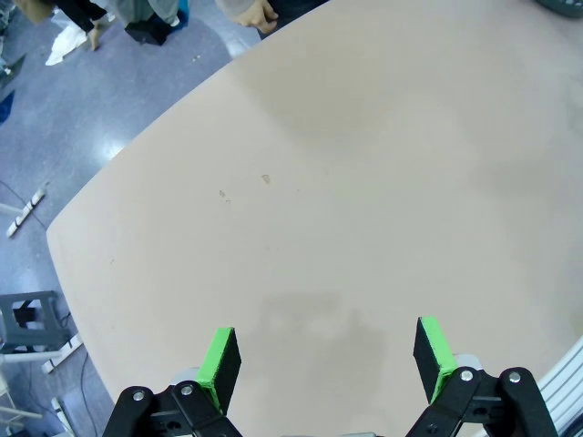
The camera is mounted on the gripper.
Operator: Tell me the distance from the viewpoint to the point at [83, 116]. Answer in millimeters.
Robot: Roughly 1670 mm from the viewpoint.
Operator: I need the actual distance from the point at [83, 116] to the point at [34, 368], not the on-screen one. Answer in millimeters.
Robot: approx 1639 mm
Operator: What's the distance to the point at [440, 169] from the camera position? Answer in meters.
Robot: About 0.348 m.
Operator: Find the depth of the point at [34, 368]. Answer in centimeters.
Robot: Depth: 149.8 cm.
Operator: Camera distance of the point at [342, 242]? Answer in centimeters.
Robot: Around 35.9 cm.
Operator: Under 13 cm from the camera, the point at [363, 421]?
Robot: No
